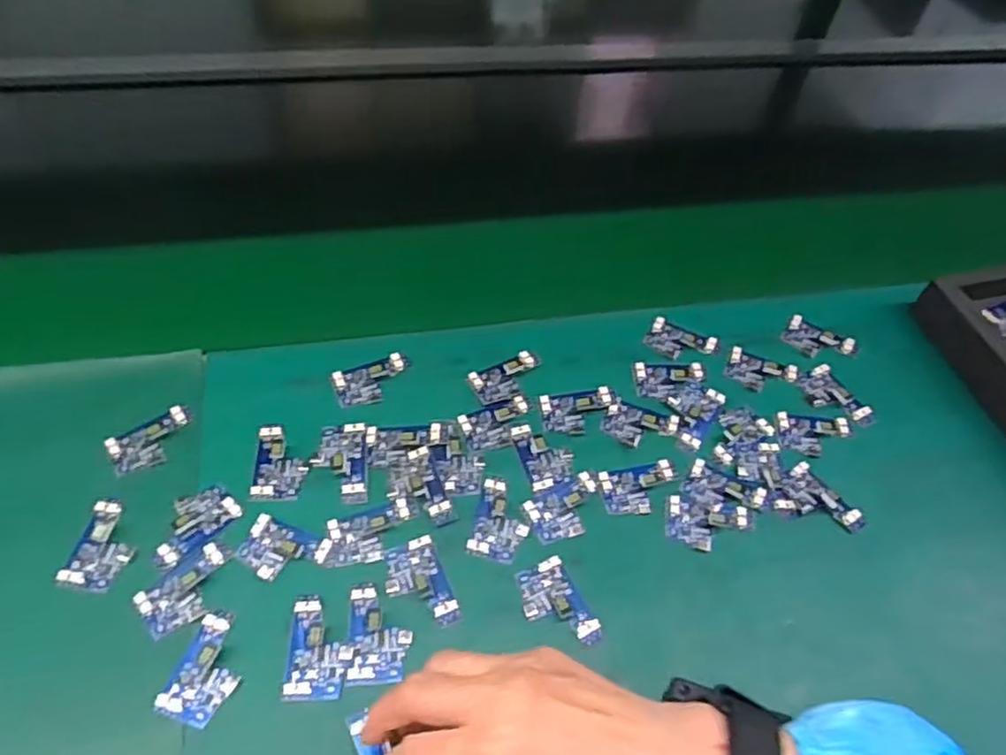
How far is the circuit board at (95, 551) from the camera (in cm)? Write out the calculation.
Edge pixels: (119, 501), (71, 587)
Actual span ≈ 6.1 cm
Span in the image = √((119 - 71)² + (587 - 501)²) = 98 px
Focal length ≈ 690 px
Distance = focal length · actual span / span in the image = 690 · 6.1 / 98 = 42.9 cm
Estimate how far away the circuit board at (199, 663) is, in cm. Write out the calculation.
Edge pixels: (230, 616), (169, 718)
Actual span ≈ 6.7 cm
Span in the image = √((230 - 169)² + (718 - 616)²) = 119 px
Distance = focal length · actual span / span in the image = 690 · 6.7 / 119 = 38.8 cm
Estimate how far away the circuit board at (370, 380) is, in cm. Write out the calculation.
Edge pixels: (333, 389), (409, 364)
Actual span ≈ 6.0 cm
Span in the image = √((409 - 333)² + (389 - 364)²) = 80 px
Distance = focal length · actual span / span in the image = 690 · 6.0 / 80 = 51.8 cm
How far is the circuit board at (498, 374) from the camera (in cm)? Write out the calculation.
Edge pixels: (472, 391), (539, 363)
Actual span ≈ 5.5 cm
Span in the image = √((539 - 472)² + (391 - 363)²) = 73 px
Distance = focal length · actual span / span in the image = 690 · 5.5 / 73 = 52.0 cm
